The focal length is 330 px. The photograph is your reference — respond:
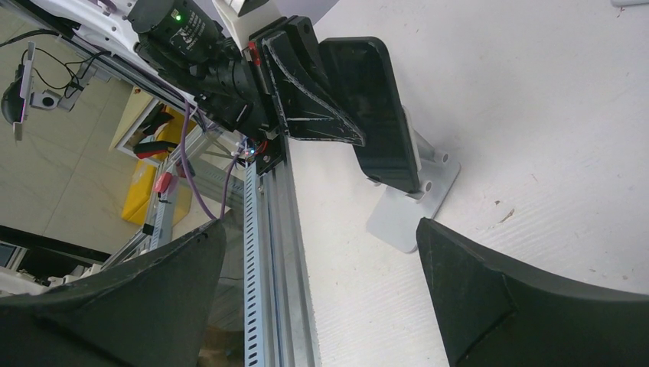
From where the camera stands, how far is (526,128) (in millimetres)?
317

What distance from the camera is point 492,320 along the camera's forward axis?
8.4 centimetres

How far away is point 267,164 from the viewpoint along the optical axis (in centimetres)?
60.5

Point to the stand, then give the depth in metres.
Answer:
(409, 209), 0.362 metres

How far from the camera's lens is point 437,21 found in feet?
1.545

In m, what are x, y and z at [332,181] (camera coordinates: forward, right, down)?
(0.472, 0.011, -0.007)

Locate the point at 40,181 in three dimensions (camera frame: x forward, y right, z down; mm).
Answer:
(2341, -2040, -35)

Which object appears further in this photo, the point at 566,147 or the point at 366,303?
the point at 366,303

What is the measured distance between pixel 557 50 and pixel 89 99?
3.430m

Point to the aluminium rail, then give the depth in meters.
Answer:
(263, 252), 0.511 meters

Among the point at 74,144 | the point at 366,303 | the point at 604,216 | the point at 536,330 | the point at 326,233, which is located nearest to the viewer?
the point at 536,330

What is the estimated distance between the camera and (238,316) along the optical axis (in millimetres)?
534

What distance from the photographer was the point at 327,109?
0.968ft

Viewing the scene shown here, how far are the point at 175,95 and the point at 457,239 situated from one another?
890 millimetres

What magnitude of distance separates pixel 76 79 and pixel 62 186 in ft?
6.955

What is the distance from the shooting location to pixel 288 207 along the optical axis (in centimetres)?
51.7

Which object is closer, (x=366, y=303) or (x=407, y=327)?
(x=407, y=327)

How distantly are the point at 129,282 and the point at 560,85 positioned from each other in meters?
0.379

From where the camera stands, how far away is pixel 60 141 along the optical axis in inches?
100.05
